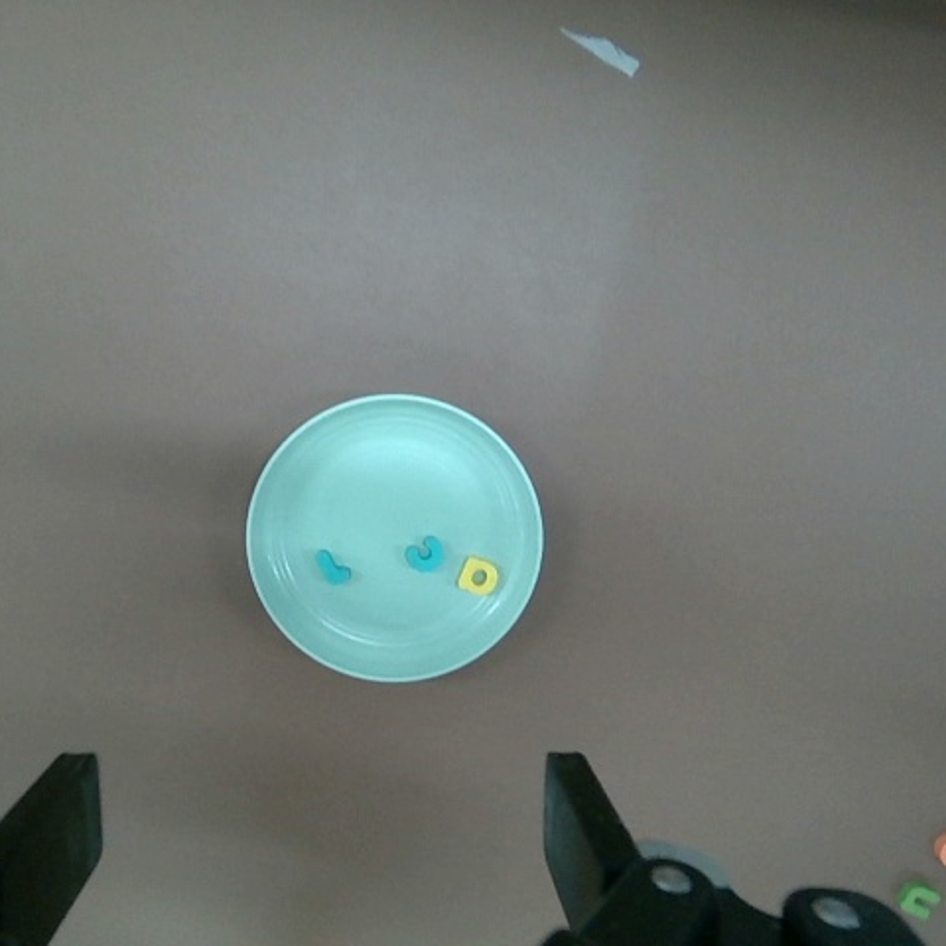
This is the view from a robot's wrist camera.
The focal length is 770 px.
- whats the distance gripper tips -> the green plate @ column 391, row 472
Give it in centimetres. Roughly is fine.
= 37
